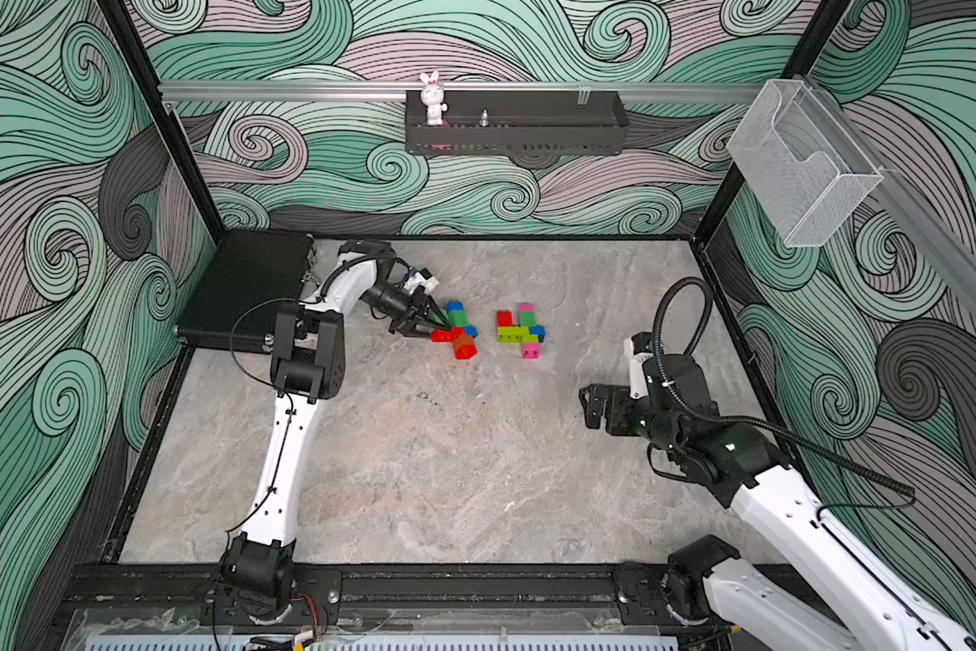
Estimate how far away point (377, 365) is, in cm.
101.6
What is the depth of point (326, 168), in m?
1.139
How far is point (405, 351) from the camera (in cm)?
102.9
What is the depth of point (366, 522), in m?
0.820
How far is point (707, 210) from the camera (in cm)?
121.4
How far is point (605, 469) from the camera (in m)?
0.877
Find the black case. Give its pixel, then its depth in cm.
(252, 278), 109.2 cm
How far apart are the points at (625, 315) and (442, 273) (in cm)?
41.4
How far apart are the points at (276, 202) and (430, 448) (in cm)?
67.5
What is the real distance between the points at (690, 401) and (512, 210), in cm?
72.2
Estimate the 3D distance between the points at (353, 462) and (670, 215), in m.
0.933
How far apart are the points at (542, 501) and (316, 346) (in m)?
0.464
